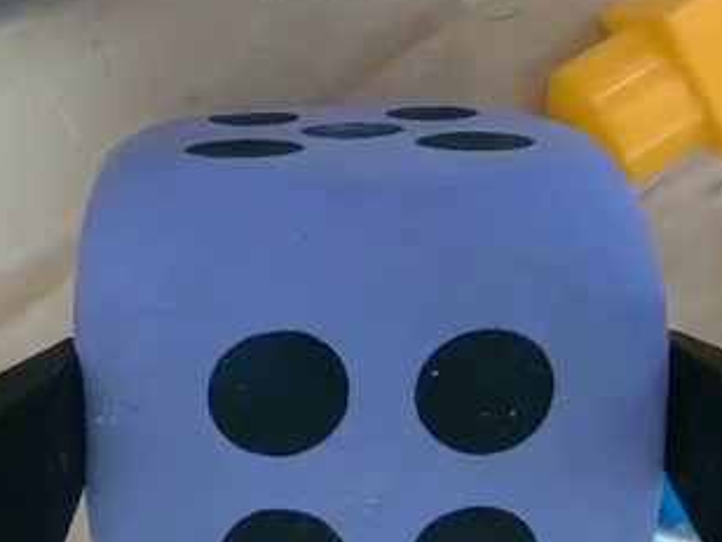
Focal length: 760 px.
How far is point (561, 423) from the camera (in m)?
0.089
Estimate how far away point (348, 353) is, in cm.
8.7
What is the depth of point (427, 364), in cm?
8.7
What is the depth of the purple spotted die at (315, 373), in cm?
9.2
